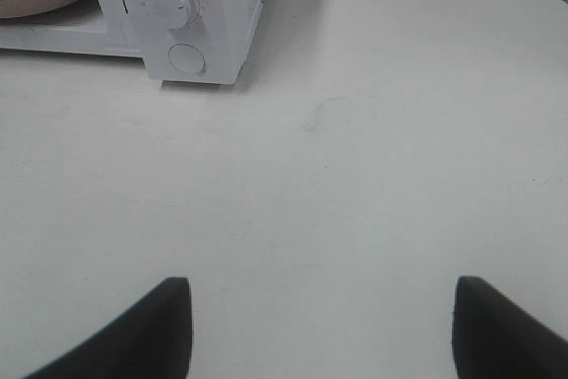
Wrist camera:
[INFO] sensor-to-button near (x=187, y=59) distance: 50.3 cm.
[INFO] width (the button near (x=187, y=59)): 3.5 cm.
